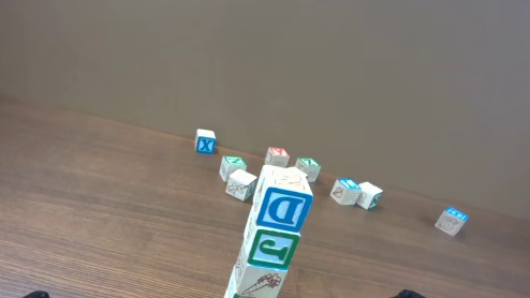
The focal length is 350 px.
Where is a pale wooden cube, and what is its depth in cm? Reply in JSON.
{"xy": [240, 185], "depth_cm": 47.1}
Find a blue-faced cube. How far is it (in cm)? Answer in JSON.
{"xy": [205, 140], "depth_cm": 57.1}
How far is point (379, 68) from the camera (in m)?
0.54
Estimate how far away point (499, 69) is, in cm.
52.4
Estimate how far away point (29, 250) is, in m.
0.32
